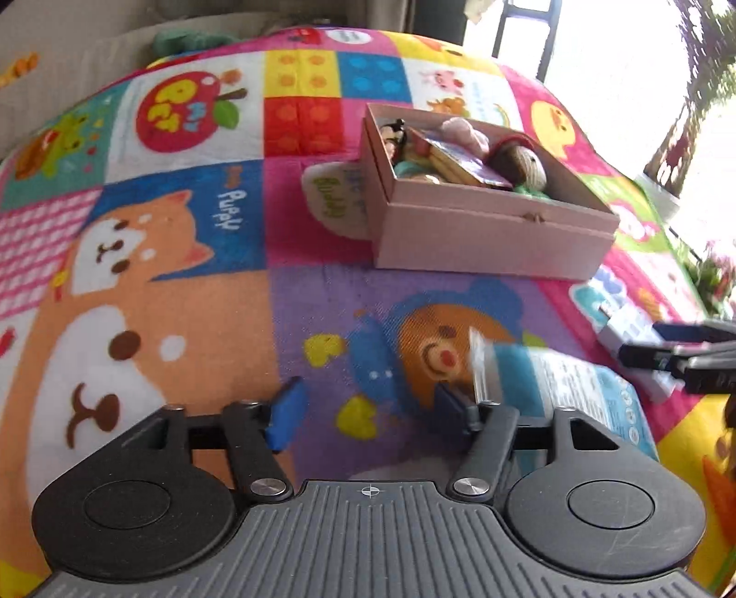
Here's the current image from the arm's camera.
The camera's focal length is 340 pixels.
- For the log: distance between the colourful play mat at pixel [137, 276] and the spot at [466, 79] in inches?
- 20.6 inches
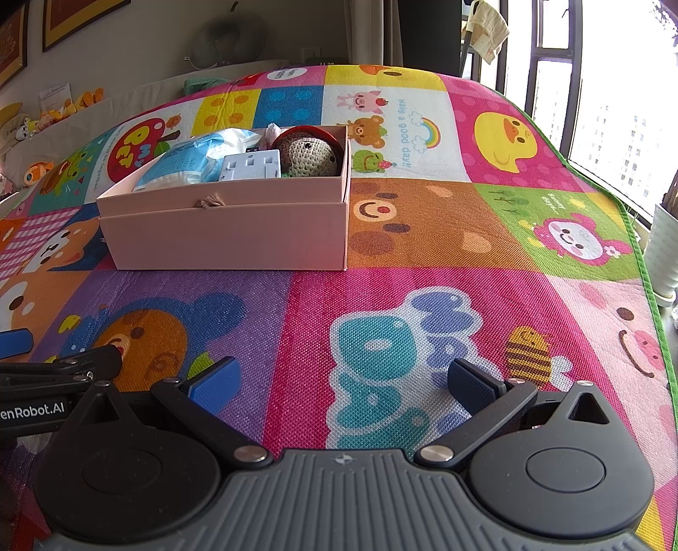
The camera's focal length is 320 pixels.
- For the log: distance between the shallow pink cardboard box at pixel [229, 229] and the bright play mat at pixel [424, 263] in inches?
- 5.6 inches
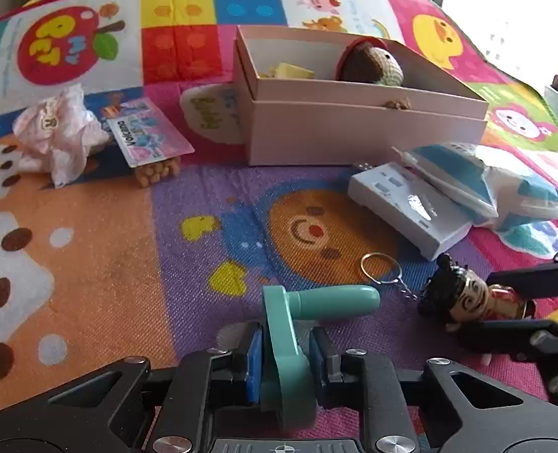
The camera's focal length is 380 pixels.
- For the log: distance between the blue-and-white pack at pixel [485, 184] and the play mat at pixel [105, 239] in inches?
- 9.3 inches
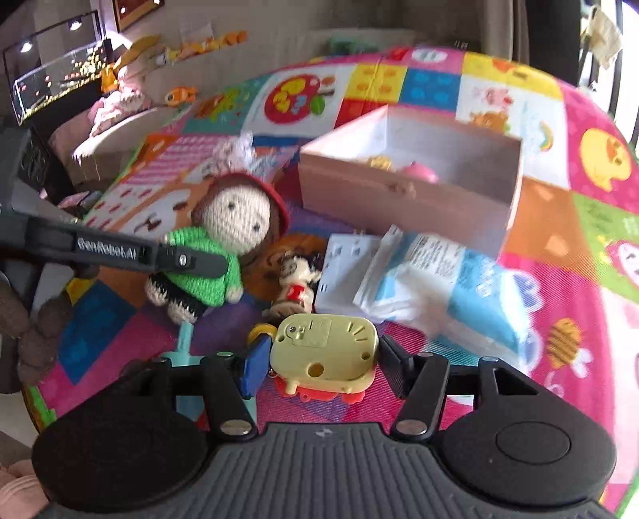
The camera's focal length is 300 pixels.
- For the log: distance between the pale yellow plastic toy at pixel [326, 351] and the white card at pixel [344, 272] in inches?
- 4.2 inches
